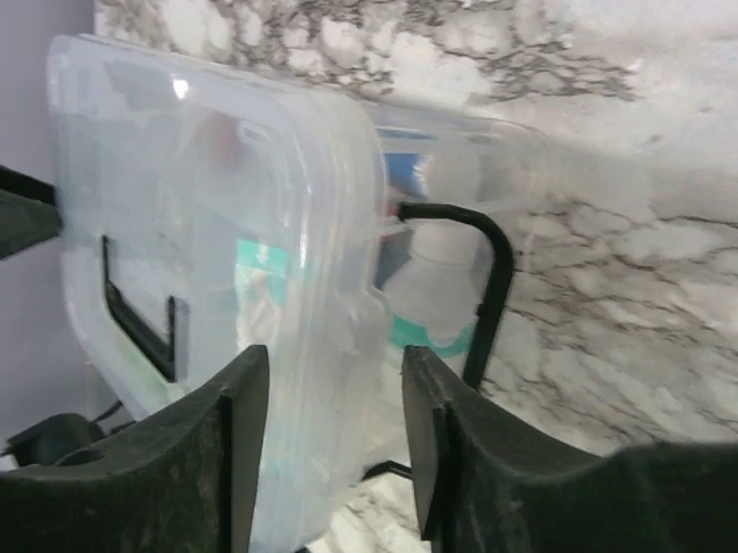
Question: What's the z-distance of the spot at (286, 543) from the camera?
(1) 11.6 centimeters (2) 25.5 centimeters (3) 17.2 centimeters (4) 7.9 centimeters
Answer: (3)

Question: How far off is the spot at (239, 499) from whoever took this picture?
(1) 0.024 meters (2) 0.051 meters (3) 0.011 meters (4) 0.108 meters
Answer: (4)

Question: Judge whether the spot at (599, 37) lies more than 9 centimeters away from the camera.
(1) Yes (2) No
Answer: (1)

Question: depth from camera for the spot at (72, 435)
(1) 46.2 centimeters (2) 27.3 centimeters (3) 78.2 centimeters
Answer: (1)

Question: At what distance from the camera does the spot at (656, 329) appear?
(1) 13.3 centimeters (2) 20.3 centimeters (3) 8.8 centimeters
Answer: (2)

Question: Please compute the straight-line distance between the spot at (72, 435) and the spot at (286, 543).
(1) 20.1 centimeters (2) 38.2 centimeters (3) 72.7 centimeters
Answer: (2)

